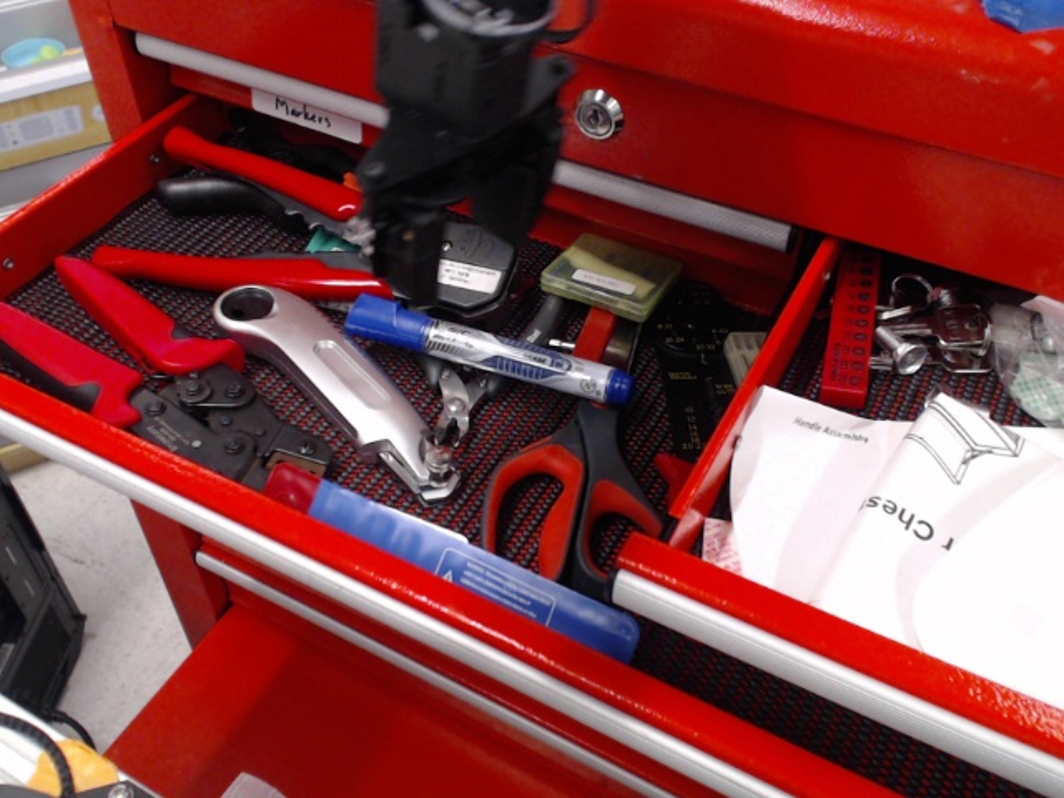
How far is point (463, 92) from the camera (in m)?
0.31
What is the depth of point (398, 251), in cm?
33.3
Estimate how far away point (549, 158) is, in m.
0.36
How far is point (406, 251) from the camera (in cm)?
33.0
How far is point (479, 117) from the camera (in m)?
0.31
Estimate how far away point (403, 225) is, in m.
0.32
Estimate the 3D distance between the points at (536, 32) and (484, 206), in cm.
11.3
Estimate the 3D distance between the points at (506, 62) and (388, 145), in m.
0.04
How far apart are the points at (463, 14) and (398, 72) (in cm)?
4.3
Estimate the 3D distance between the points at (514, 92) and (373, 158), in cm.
5.0
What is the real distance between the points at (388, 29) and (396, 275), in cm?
8.3
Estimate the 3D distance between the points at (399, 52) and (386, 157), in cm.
3.5
